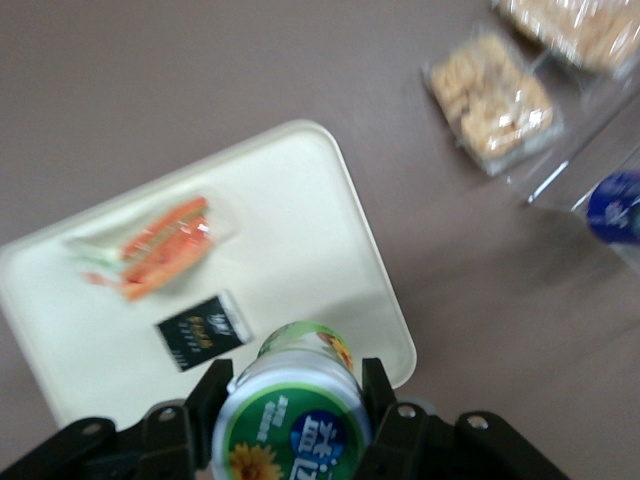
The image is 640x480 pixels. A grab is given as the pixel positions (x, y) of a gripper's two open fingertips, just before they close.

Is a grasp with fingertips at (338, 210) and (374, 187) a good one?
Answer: Yes

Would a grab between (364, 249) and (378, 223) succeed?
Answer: No

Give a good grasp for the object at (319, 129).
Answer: [[358, 243], [384, 230]]

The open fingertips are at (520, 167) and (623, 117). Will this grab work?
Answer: No

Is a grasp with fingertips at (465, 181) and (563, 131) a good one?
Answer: Yes

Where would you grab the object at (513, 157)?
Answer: [[437, 129], [533, 70]]

